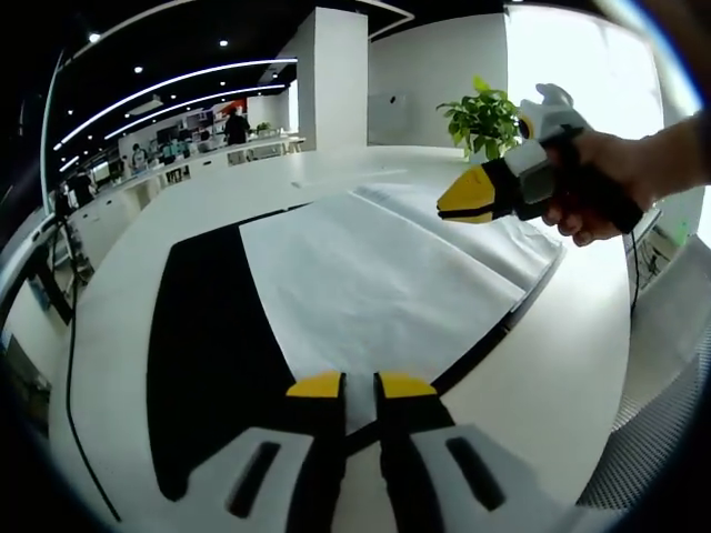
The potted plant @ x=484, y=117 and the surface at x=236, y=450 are 37.5 in apart.
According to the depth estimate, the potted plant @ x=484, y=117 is 24.4 in from the camera.
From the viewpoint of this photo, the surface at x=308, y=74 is 82.8 in away.
